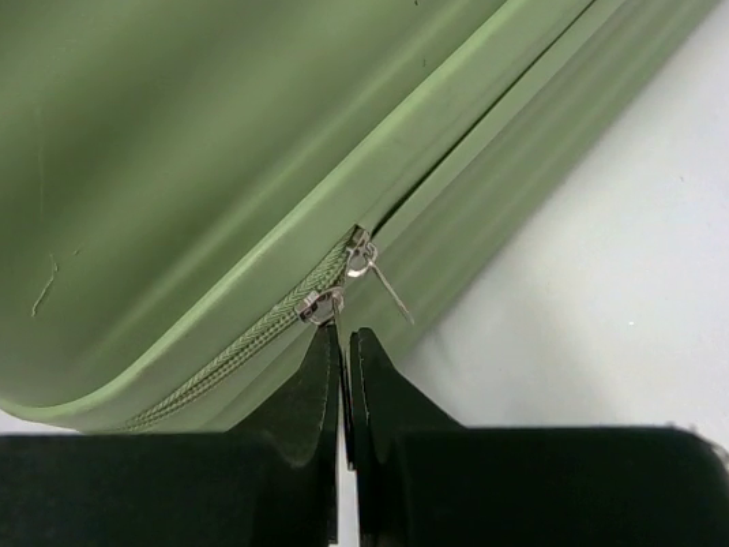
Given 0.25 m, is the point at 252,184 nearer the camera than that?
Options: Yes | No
Yes
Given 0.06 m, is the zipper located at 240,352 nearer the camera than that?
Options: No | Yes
No
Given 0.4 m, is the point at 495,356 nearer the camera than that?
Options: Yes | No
Yes
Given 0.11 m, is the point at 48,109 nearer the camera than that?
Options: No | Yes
Yes
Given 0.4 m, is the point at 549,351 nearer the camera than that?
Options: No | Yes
Yes
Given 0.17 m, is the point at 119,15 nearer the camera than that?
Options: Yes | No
Yes
